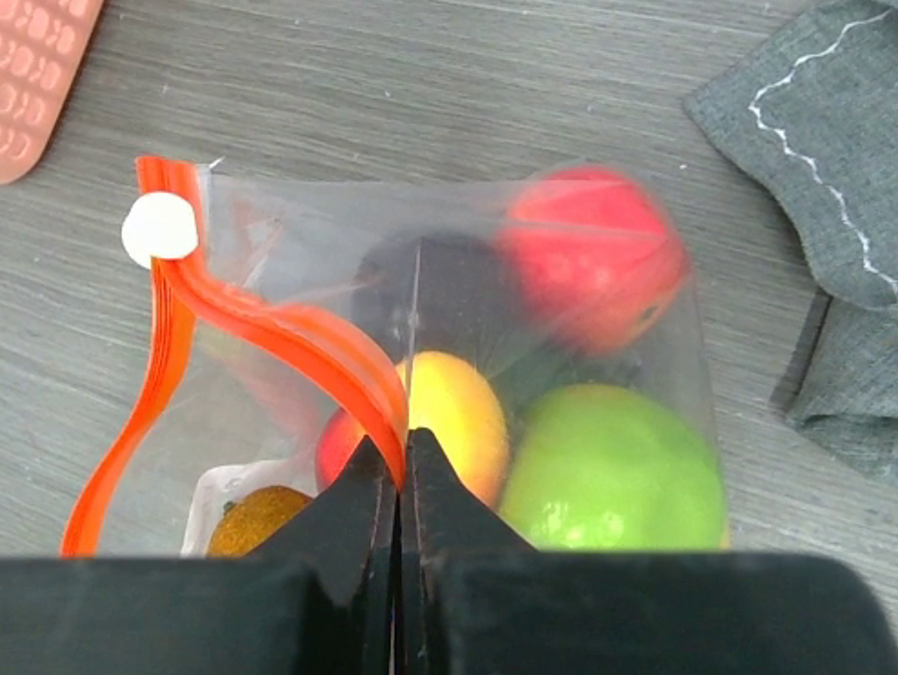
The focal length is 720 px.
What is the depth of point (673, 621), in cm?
3.2
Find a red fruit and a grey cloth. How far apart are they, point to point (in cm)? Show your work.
Red fruit: at (595, 253), depth: about 33.7 cm
Grey cloth: at (862, 113), depth: about 31.1 cm
Difference in the image plane: about 12.6 cm
Depth difference = 33.7 - 31.1 = 2.6 cm
Straight-line distance = sqrt(difference in the image plane^2 + depth difference^2) = sqrt(12.6^2 + 2.6^2) = 12.9 cm
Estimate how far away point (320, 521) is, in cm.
9.2
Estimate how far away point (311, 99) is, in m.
0.390
